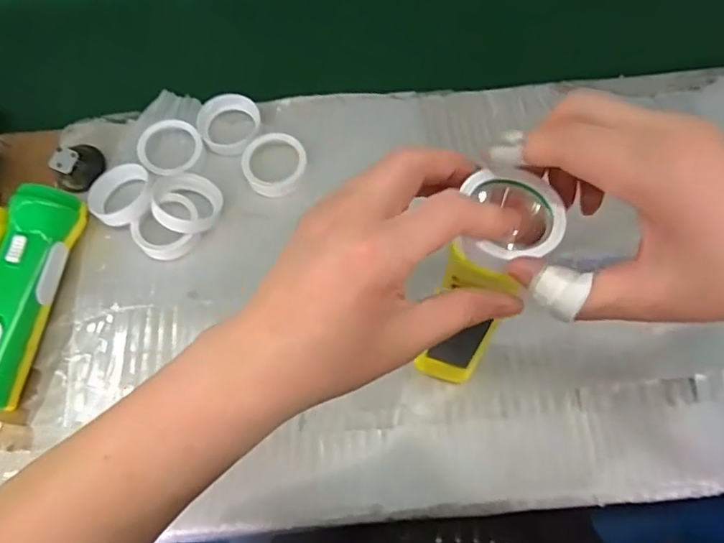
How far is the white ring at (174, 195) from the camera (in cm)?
44.8
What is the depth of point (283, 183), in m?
0.45
